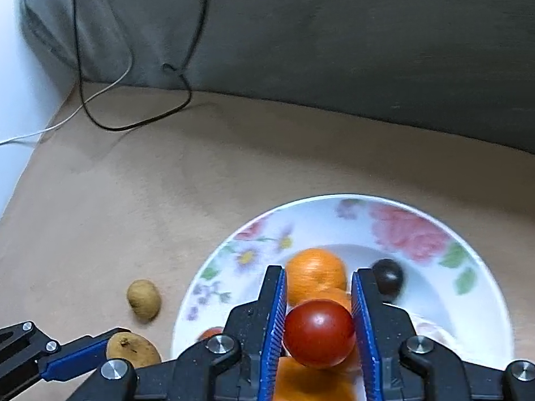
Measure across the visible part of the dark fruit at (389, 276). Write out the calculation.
Real size: about 2.2 cm
Endpoints: (384, 258), (397, 299)
Apparent size = sqrt((397 - 384)^2 + (299 - 258)^2) = 43 px
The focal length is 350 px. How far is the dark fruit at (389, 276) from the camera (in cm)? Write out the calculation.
Depth = focal length * real size / apparent size = 350 * 2.2 / 43 = 17.9 cm
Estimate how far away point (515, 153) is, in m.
0.206
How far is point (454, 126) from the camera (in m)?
0.220
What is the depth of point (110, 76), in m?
0.381
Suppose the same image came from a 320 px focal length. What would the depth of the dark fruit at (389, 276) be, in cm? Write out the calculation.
Depth = focal length * real size / apparent size = 320 * 2.2 / 43 = 16.4 cm
